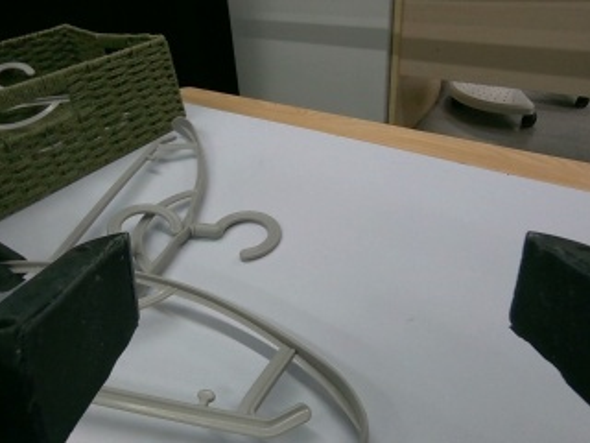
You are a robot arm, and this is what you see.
[request] I'd like the distance from the camera to the spot at [384, 373].
(A) 0.41m (B) 0.25m (C) 0.15m
[reply] B
[request] I'd like the distance from the camera to the spot at [329, 375].
(A) 0.37m (B) 0.25m (C) 0.56m
[reply] B
[request] I'd like the distance from the camera to the spot at [238, 32].
(A) 2.88m (B) 1.69m (C) 4.89m
[reply] B
[request] I'd like the distance from the camera to the spot at [330, 329].
(A) 0.39m (B) 0.19m (C) 0.28m
[reply] C
[request] I'd like the distance from the camera to the spot at [515, 207].
(A) 0.64m (B) 1.13m (C) 0.36m (D) 1.99m
[reply] C
[request] I'd like the distance from the camera to the spot at [531, 359].
(A) 0.16m (B) 0.11m (C) 0.25m (D) 0.07m
[reply] C
[request] Say the depth of the spot at [550, 128].
(A) 1.65m (B) 3.44m
[reply] A
[request] What's the as-the-crow-flies distance from the spot at [531, 359] to the spot at [329, 375]?
(A) 0.12m (B) 0.07m
[reply] A
